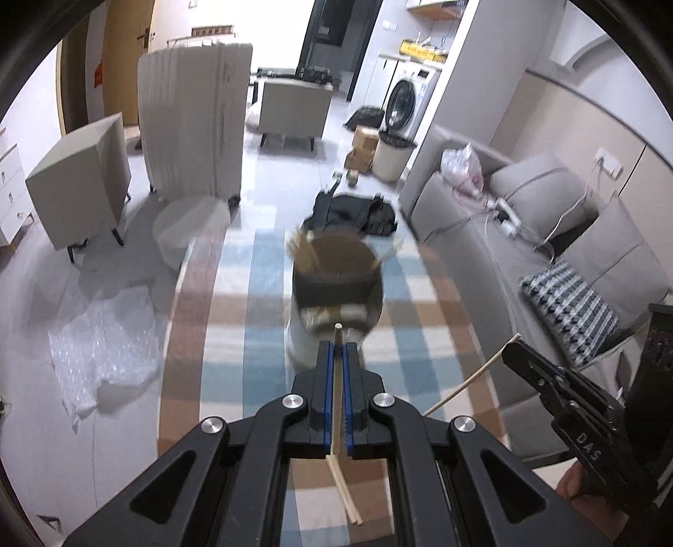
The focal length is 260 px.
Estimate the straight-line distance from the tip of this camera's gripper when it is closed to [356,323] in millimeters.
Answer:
188

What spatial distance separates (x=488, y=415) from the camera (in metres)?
0.38

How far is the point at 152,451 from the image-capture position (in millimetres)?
446

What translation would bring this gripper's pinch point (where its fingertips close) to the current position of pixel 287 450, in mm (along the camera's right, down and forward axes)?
(-14, 12, -67)

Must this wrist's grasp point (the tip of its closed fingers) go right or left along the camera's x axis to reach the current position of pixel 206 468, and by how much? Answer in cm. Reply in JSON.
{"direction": "left", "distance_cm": 3.1}

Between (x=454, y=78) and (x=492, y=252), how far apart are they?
1199 millimetres

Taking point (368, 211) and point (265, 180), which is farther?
point (265, 180)

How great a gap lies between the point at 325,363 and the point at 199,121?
2.934ft

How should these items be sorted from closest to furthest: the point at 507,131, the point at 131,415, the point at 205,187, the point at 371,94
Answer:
the point at 131,415 < the point at 205,187 < the point at 507,131 < the point at 371,94

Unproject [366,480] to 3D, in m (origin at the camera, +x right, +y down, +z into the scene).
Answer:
(0.042, 0.270, 0.287)

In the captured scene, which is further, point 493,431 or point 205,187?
point 205,187

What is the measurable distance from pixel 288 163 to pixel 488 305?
1.33 metres

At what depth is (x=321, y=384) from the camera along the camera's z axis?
3.27 inches

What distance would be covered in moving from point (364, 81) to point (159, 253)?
310.5cm

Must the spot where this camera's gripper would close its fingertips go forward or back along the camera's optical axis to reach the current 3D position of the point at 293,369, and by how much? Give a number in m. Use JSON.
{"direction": "forward", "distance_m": 0.240}

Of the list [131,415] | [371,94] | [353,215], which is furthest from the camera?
[371,94]

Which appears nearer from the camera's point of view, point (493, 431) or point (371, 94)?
point (493, 431)

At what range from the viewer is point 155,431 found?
1.585 ft

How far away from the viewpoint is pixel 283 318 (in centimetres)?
42.0

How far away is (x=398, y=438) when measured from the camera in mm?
60

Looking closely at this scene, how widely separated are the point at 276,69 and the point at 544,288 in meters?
1.83

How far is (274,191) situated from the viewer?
121.6 centimetres

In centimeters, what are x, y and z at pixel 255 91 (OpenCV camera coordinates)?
(-69.6, -170.6, 169.8)

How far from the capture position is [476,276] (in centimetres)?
75.8

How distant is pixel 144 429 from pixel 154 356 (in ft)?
0.73

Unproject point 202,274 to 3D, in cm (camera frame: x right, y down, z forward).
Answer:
(-24.5, -2.4, 43.0)

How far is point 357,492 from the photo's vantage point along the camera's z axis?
0.27 m
